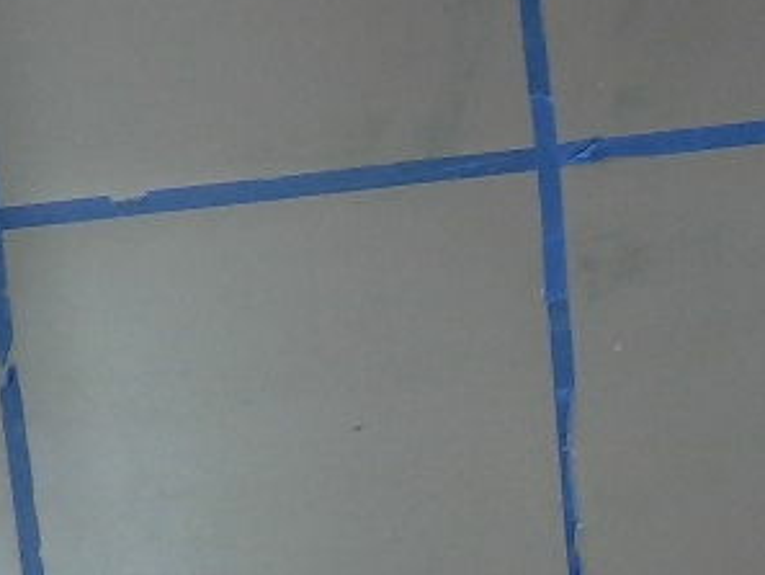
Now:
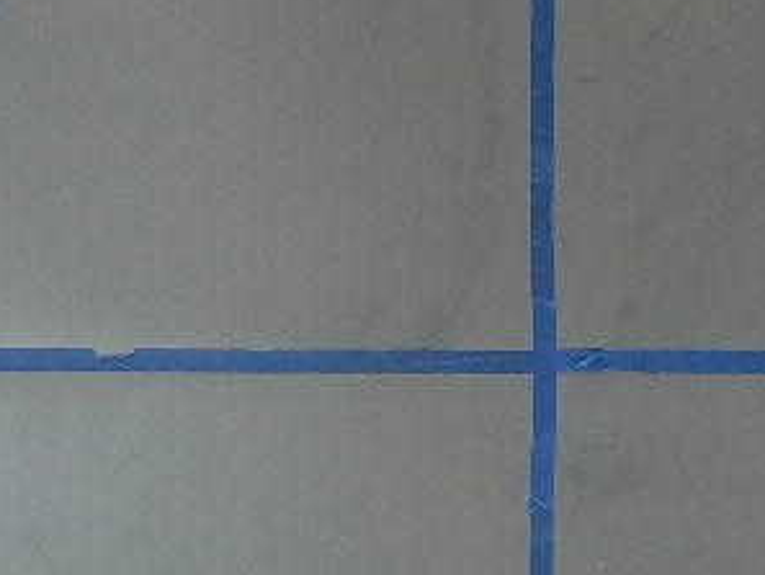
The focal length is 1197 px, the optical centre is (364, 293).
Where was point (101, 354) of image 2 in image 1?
[117, 200]
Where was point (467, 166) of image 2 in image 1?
out of view
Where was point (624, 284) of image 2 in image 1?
[618, 72]
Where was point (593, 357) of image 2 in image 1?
[594, 147]
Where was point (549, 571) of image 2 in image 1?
[571, 358]
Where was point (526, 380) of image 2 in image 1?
[531, 177]
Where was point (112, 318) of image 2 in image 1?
[121, 163]
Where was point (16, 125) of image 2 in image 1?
out of view
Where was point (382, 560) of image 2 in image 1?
[409, 366]
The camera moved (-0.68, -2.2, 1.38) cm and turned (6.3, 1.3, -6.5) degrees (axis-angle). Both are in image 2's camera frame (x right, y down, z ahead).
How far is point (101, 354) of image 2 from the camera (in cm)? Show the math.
Same point in image 1: (117, 200)
Lens distortion: small
Corrected for the turn = (117, 200) rotated by (-6.3, -1.3, 6.5) degrees = (94, 302)
Parallax in y = 302 - 354 = -52 px
Pixels from centre = 302 - 293 = 9 px
Depth = (focal length × move down - pixels from centre × move ahead) / parallax = (1197 × (-2.2) - 9 × 1.38) / (-52) = (-2633.4 - 12.42) / (-52) = -2645.82 / (-52) = 50.9 cm
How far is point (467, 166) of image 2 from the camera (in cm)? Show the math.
Same point in image 1: out of view, so can't triangulate
Depth ≈ 50.6 cm
